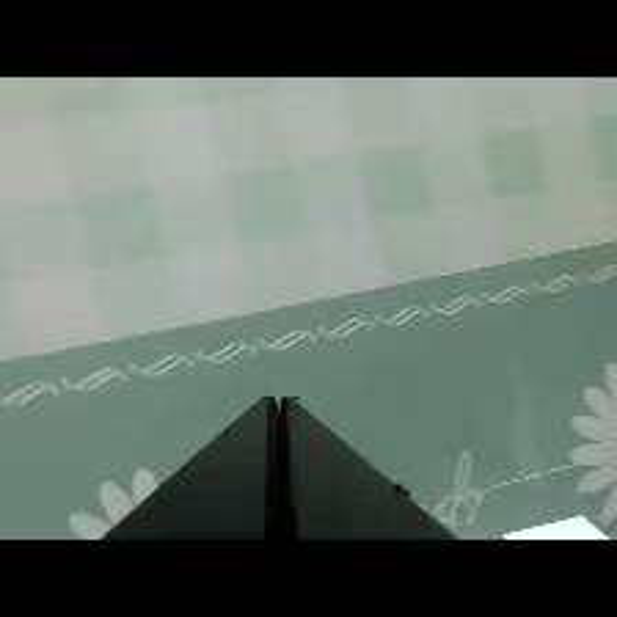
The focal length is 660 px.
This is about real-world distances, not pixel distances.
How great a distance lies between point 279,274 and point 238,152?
0.068 meters

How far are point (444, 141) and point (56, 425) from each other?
0.267 meters

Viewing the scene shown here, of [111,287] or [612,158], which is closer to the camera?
[111,287]

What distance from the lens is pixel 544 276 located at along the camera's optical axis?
0.406m

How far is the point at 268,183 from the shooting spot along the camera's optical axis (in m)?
0.358

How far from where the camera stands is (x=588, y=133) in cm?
41.5

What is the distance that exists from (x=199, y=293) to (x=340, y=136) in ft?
0.386

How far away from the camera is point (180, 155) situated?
345mm

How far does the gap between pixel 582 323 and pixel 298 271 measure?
0.187 metres

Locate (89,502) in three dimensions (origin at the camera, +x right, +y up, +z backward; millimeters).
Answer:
(-102, -95, -340)

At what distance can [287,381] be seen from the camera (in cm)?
36.5

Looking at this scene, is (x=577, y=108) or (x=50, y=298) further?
(x=577, y=108)

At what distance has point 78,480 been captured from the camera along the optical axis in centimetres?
33.9

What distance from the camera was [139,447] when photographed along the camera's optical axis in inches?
13.61

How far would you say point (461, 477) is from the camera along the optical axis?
15.54 inches

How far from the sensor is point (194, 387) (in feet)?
1.154

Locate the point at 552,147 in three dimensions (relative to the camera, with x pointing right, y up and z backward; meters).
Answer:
(0.163, 0.106, -0.408)

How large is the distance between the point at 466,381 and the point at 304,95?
0.190 m

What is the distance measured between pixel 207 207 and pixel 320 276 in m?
0.072

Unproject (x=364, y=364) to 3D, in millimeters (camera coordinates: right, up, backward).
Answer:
(44, -26, -376)
